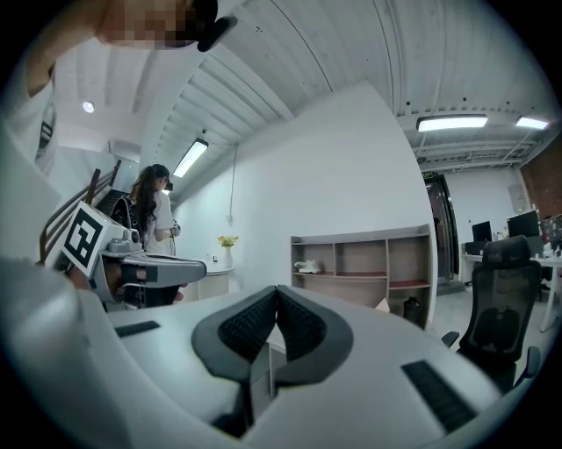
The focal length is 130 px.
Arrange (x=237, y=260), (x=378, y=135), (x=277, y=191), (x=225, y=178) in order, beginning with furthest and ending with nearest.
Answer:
(x=225, y=178) → (x=237, y=260) → (x=277, y=191) → (x=378, y=135)

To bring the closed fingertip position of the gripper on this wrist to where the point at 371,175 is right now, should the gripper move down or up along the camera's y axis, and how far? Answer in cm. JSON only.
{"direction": "up", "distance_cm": 38.4}

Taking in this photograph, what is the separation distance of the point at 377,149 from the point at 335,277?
0.971 meters

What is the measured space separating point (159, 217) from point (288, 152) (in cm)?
125.7

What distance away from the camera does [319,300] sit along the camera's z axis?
81mm

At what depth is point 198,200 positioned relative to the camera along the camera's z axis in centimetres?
257.3

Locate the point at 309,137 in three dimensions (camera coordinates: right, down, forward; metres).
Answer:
(0.288, -0.842, 1.170)

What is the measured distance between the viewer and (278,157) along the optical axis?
136.7cm

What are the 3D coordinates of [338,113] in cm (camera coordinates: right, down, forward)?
(56.0, -104.8, 100.8)

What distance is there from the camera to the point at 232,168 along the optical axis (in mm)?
1902

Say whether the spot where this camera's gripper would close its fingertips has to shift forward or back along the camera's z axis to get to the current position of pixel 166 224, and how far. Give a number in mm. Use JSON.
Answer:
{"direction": "forward", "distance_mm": 506}

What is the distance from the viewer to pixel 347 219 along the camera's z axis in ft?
2.902

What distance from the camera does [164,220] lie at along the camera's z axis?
1.976ft

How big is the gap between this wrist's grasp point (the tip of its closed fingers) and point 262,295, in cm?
1.7

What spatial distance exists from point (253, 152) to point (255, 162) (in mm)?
204

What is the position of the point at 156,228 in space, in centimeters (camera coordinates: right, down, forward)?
(-68.4, 3.6, 57.7)

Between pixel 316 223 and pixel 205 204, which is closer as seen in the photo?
pixel 316 223

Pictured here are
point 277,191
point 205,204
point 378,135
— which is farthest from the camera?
point 205,204

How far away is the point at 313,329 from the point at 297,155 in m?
1.375

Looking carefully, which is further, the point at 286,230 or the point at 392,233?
the point at 286,230

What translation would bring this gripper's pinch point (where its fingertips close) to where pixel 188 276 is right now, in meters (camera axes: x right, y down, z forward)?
(-0.112, 0.018, 0.038)

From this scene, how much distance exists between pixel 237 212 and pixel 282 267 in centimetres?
92.2

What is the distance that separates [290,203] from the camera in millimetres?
1196

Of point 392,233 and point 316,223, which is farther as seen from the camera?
point 316,223

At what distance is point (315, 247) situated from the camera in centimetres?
98.9

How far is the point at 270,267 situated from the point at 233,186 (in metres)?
1.240

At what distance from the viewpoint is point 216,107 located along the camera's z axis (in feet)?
4.216
